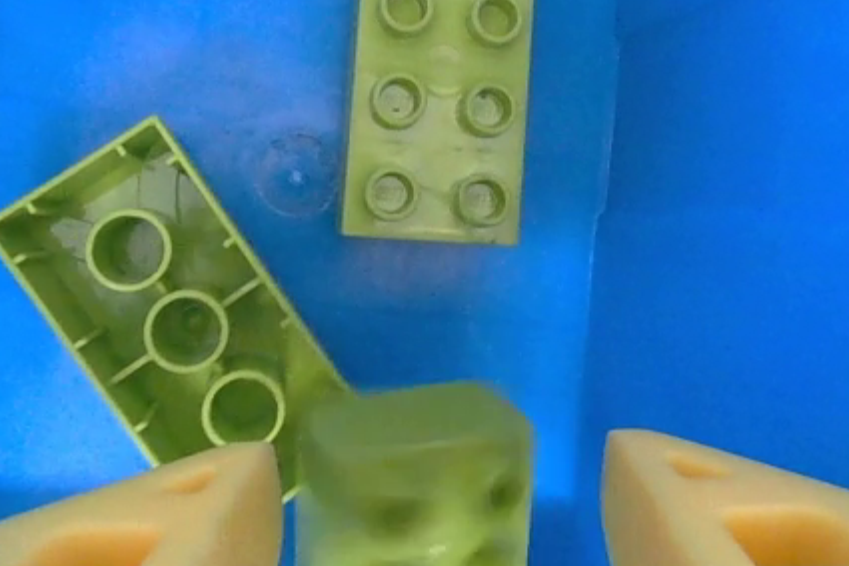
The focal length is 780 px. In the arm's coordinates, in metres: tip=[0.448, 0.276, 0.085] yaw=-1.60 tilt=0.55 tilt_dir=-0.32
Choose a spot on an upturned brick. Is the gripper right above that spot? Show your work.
Upturned brick: at (158, 297)
Going straight down, the gripper lands at: (434, 462)
Gap right in the picture ≈ -0.040 m
Gap up in the picture ≈ 0.019 m
Picture right, in the arm's axes = (cos(yaw), sin(yaw)) = (cos(-1.60), sin(-1.60)) = (-0.029, -1.000)
Picture up, in the arm's axes = (-sin(yaw), cos(yaw)) = (1.000, -0.029)
Move = gap right × picture right + gap up × picture up = -0.040 × (-0.029, -1.000) + 0.019 × (1.000, -0.029) = (0.020, 0.039) m
Goal = tip + move = (0.448, 0.276) + (0.020, 0.039) = (0.468, 0.315) m
Distance to move = √(0.020² + 0.039²) = 0.044 m
Lined up (within 0.02 m)? 0.044 ≥ 0.02, so no
